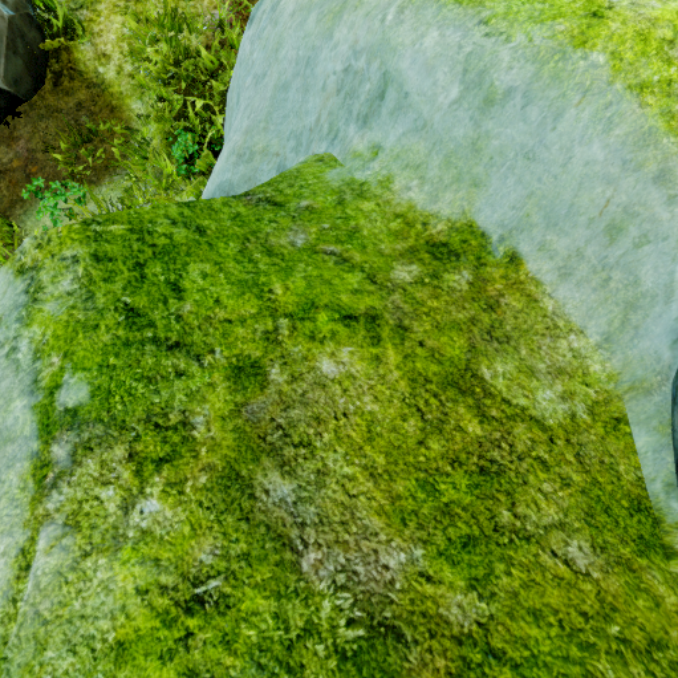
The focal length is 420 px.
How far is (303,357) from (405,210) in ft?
2.45

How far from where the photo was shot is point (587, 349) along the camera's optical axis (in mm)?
1375

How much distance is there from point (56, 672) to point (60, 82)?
530 centimetres

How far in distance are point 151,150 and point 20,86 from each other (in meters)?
1.14

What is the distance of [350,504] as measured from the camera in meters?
1.10

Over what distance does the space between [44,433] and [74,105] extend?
4533 millimetres

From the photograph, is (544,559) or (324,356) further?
(324,356)

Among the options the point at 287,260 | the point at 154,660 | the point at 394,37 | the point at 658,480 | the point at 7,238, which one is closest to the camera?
the point at 154,660

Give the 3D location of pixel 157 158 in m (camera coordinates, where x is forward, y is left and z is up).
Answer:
(4.49, 1.86, 1.87)

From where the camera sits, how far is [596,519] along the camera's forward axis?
1075 mm

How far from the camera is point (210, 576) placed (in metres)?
1.06

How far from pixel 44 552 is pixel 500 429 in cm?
125

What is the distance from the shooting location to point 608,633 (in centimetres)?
90

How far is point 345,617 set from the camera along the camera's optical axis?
3.16 ft

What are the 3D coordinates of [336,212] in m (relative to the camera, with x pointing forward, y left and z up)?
(1.68, 0.01, 0.50)

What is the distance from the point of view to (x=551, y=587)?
97 centimetres

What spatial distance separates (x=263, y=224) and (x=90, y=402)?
87 cm

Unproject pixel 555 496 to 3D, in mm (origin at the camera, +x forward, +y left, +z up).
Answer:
(1092, -574, -416)

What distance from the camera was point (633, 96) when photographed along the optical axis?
130 cm

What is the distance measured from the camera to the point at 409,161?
1.69 metres

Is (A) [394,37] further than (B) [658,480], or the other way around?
(A) [394,37]

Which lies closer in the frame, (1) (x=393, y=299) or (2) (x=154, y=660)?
(2) (x=154, y=660)

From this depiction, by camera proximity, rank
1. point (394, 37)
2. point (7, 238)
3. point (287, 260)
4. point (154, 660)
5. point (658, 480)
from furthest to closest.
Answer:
point (7, 238)
point (394, 37)
point (287, 260)
point (658, 480)
point (154, 660)
